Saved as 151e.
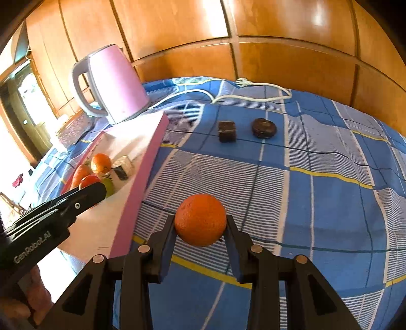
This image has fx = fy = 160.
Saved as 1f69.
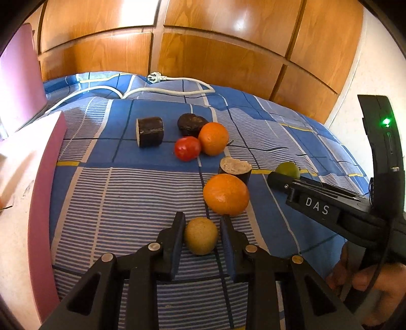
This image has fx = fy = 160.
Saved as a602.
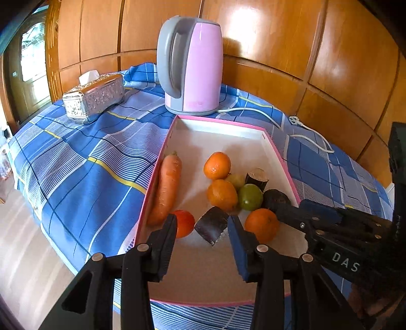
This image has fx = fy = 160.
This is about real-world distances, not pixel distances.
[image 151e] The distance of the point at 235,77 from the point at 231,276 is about 481 millimeters.
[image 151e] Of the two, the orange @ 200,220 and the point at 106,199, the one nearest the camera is the orange @ 200,220.
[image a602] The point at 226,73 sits 433 millimeters from the camera.
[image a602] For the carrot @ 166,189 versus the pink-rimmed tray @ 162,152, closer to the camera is the carrot.
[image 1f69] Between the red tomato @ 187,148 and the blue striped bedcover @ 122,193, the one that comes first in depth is the blue striped bedcover.
